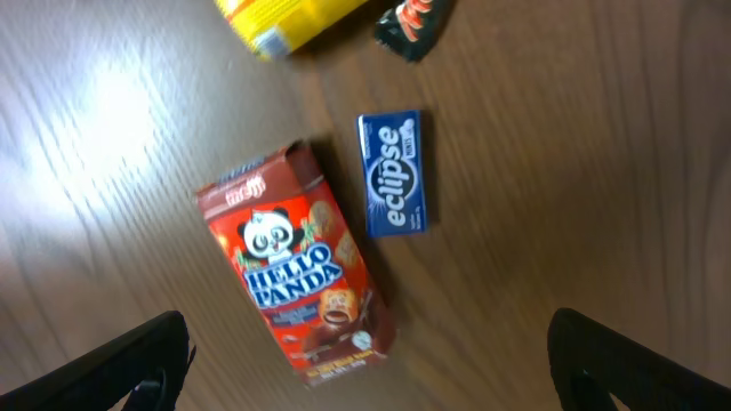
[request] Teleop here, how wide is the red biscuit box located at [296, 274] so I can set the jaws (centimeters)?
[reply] About 7.2 centimeters.
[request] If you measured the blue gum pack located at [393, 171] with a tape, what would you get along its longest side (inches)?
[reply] Estimated 3.0 inches.
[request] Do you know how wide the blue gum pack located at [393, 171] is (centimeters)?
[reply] My estimate is 3.6 centimeters.
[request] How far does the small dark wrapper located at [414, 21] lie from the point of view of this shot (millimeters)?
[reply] Around 212 millimeters.
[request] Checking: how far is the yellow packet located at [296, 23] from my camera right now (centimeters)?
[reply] Close to 18.4 centimeters.
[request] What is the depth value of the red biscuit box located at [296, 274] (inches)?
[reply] I'd say 8.6 inches.
